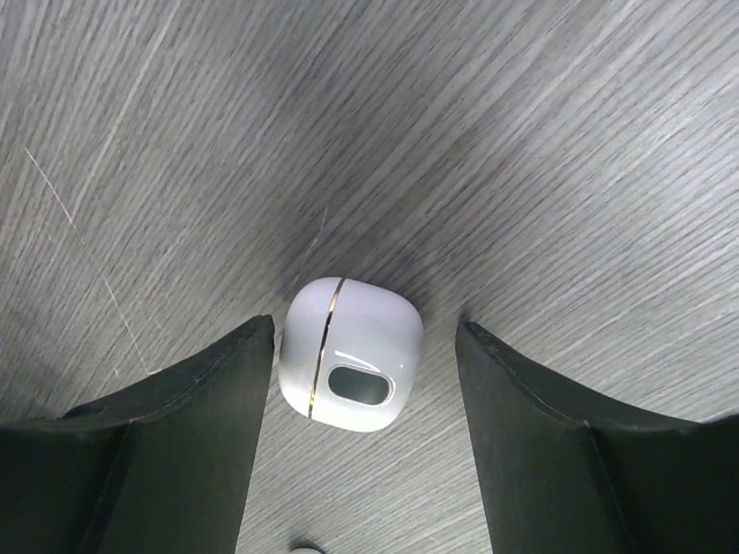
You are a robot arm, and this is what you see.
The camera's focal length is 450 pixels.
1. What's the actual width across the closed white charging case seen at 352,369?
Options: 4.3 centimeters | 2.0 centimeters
4.3 centimeters
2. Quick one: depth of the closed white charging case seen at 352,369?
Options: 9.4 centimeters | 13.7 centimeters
13.7 centimeters
